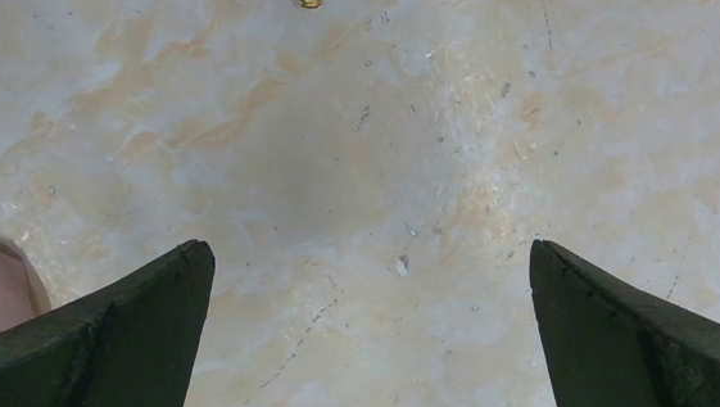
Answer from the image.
From where this photo was taken, how far away is the surface at (x=185, y=180)? Answer in inches. Roughly is fine. Write numbers in words.
Eight inches.
When you look at this photo, can you tell me which of the two, the surface at (x=625, y=292) or the surface at (x=600, y=104), is positioned farther away from the camera that took it?
The surface at (x=600, y=104).
What's the straight distance from the surface at (x=55, y=252) over to the surface at (x=624, y=28)? Answer in inches. Roughly is fine. Write numbers in words.
Ten inches.
